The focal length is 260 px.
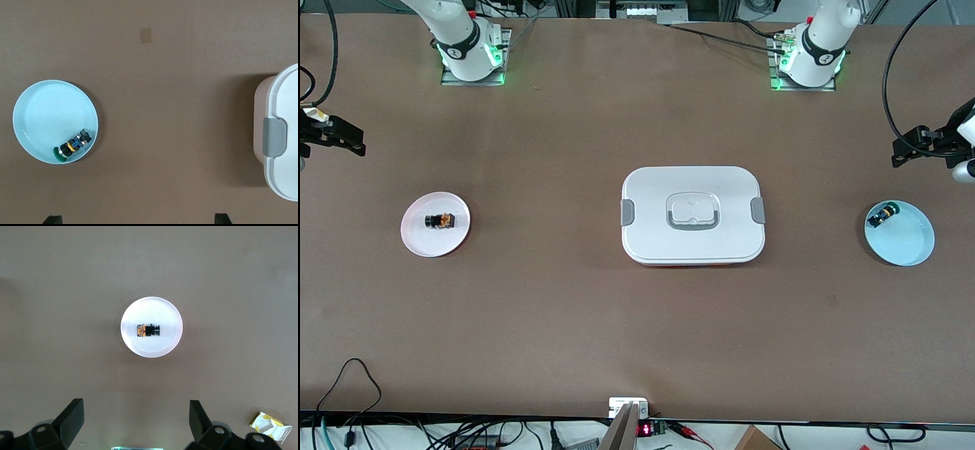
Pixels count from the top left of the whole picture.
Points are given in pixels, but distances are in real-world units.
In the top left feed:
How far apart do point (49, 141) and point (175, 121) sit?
0.943ft

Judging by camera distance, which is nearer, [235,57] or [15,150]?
[235,57]

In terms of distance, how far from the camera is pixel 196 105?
0.561 meters

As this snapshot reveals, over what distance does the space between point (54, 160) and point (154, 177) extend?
22.8cm

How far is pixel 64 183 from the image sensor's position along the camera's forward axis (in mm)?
596

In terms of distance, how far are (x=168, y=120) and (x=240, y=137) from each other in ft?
0.546

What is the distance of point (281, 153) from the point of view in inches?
16.20

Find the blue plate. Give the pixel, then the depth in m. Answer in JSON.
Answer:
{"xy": [49, 112], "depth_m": 0.576}

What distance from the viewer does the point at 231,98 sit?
556mm

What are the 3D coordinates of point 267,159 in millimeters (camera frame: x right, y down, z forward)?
(198, 80, 419)

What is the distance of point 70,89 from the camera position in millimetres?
563

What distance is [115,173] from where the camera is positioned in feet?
1.930

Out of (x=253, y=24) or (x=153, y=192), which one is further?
(x=153, y=192)

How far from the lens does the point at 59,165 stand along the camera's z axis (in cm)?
59.1

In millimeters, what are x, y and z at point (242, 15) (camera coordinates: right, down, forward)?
(194, -201, 532)

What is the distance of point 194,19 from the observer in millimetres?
538

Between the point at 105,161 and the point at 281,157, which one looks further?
the point at 105,161

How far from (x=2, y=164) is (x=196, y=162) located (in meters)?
0.447
